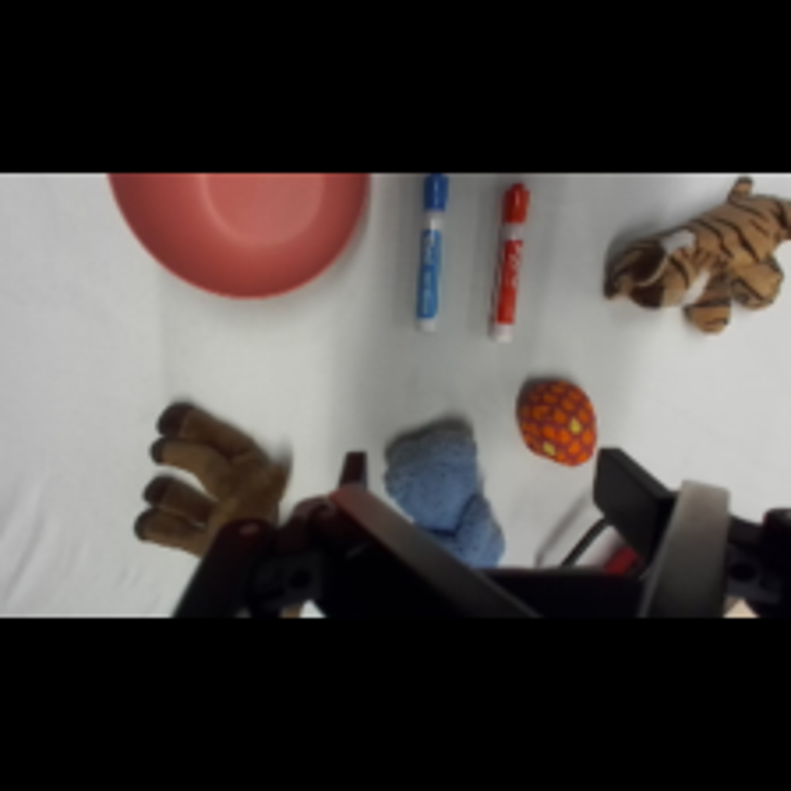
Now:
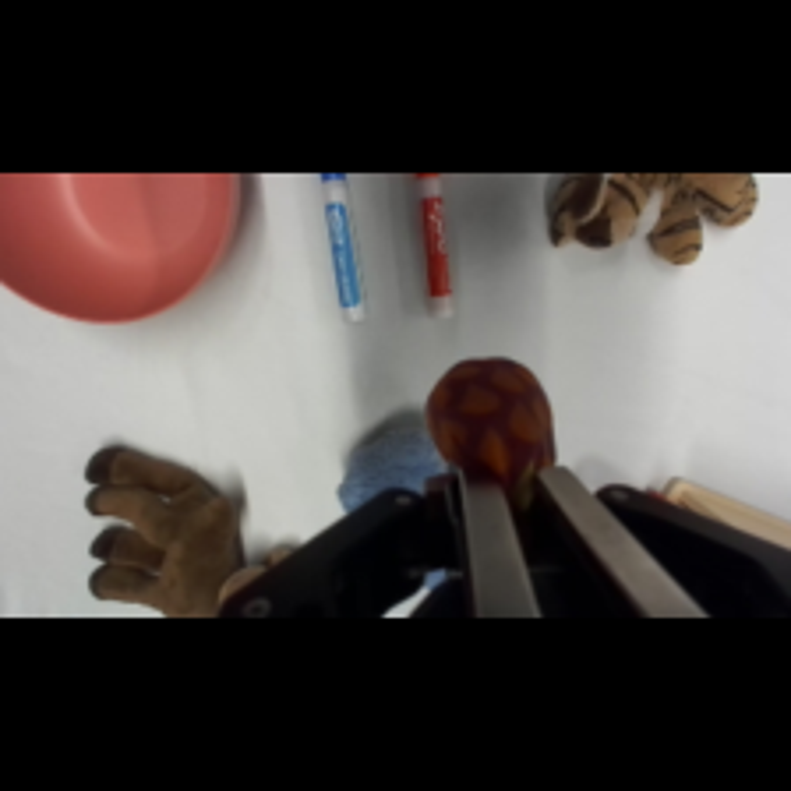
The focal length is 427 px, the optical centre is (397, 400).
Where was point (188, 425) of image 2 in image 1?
[256, 396]
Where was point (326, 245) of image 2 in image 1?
[415, 263]
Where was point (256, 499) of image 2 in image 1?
[300, 473]
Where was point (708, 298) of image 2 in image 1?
[724, 365]
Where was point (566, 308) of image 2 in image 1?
[606, 353]
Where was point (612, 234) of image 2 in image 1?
[662, 300]
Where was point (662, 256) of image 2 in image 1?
[694, 323]
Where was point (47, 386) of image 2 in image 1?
[137, 339]
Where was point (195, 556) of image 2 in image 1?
[246, 513]
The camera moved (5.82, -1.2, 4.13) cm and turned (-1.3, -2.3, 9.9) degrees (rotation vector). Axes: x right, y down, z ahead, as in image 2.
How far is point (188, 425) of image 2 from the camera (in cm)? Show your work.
In image 1: (256, 396)
Lens distortion: small
Without the rotation = (256, 396) rotated by (1.3, 2.3, -9.9) degrees = (275, 409)
Shift in x = 275 − 188 = 87 px
Pixels from centre = 275 − 397 = -122 px
Depth = (focal length × move right − pixels from centre × move ahead) / shift = (427 × 5.82 − (-122) × 4.13) / 87 = (2485.14 − (-503.86)) / 87 = 2989 / 87 = 34.4 cm
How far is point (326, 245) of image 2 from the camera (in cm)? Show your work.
In image 1: (415, 263)
Lens distortion: small
Without the rotation = (415, 263) rotated by (1.3, 2.3, -9.9) degrees = (407, 250)
Shift in x = 407 − 326 = 81 px
Pixels from centre = 407 − 397 = 10 px
Depth = (focal length × move right − pixels from centre × move ahead) / shift = (427 × 5.82 − 10 × 4.13) / 81 = (2485.14 − 41.3) / 81 = 2443.84 / 81 = 30.2 cm
